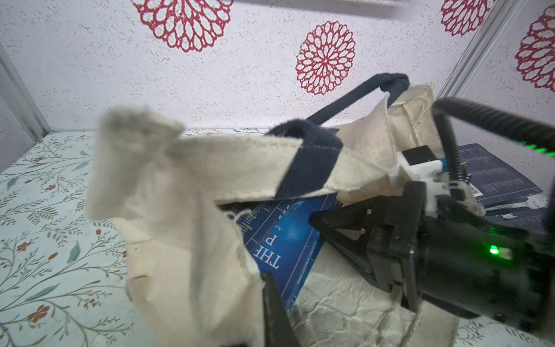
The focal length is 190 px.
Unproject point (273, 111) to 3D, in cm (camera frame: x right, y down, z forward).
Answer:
(2.7, -17.0, 58.6)

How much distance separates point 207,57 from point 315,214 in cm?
44.5

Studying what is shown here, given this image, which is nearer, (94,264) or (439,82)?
(94,264)

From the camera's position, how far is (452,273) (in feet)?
0.419

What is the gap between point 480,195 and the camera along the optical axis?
31.8 cm

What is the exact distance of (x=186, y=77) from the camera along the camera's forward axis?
490 millimetres

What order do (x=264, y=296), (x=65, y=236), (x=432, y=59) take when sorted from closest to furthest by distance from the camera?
1. (x=264, y=296)
2. (x=65, y=236)
3. (x=432, y=59)

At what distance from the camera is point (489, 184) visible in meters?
0.337

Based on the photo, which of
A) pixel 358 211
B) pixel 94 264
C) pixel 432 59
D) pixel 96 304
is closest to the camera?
pixel 358 211

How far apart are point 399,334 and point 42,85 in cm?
75.8

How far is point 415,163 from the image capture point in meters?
0.193

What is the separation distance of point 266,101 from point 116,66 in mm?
368

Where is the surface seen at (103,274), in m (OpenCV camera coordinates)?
(-0.201, 0.121, 0.243)

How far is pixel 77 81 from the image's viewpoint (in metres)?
0.450

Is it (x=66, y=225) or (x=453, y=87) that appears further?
(x=453, y=87)

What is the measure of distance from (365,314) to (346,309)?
1.8 centimetres

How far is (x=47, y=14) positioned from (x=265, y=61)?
1.454 ft

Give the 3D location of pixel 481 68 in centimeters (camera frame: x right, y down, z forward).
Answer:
(65.9, -29.1, 58.8)

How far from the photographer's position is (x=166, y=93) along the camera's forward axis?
1.648 feet

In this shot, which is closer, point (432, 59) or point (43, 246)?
point (43, 246)

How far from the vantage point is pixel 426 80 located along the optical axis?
61.7cm

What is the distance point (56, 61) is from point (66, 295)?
467mm

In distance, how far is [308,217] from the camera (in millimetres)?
216
